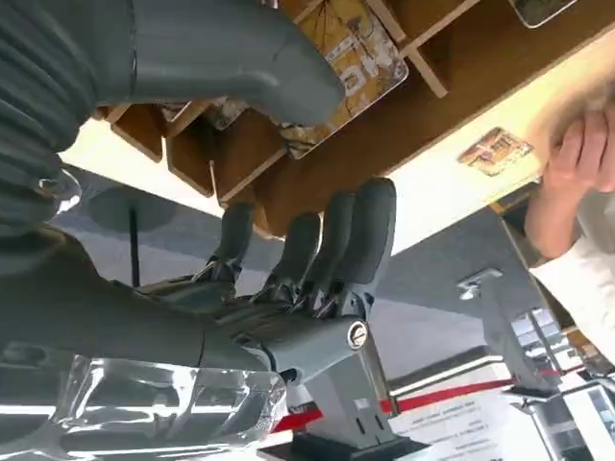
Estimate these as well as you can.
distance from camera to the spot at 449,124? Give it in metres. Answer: About 0.154 m.
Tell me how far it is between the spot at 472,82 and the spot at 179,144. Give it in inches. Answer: About 4.9 in.
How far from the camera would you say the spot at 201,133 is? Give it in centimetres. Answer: About 20.2 cm.
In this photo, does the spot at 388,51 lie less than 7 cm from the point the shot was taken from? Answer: No.
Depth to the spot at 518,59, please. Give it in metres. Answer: About 0.140 m.
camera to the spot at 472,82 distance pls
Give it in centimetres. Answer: About 15.1 cm.
